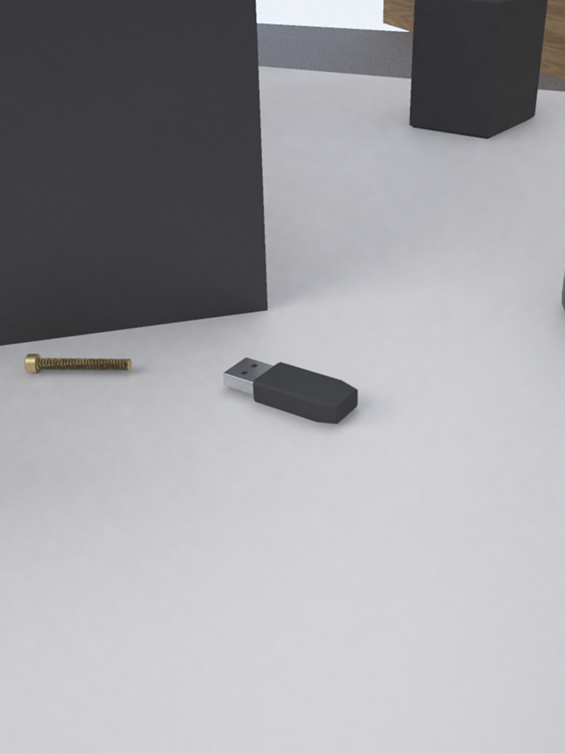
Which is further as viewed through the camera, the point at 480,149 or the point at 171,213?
the point at 480,149

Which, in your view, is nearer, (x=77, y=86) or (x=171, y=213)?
(x=77, y=86)

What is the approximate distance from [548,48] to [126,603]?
3854mm

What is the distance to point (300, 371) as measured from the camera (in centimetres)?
26.4

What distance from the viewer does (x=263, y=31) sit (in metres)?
4.858

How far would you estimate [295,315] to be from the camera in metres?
0.315

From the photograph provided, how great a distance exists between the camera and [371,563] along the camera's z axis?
0.660 ft

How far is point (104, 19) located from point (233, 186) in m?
0.064

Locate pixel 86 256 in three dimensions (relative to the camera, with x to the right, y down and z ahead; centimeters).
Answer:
(-6.5, -4.0, 29.3)

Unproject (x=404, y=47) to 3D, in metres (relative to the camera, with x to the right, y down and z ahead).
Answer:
(0.588, -1.590, 4.298)

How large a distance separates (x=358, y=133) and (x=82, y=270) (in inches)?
11.16

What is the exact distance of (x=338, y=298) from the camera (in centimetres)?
32.6

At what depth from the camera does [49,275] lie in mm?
293

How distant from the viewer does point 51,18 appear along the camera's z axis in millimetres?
257

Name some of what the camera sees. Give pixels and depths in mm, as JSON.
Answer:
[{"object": "plug", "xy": [293, 390], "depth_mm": 255}]

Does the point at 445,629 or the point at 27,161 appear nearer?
the point at 445,629

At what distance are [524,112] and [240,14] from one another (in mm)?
314

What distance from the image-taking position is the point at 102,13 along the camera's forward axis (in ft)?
0.852
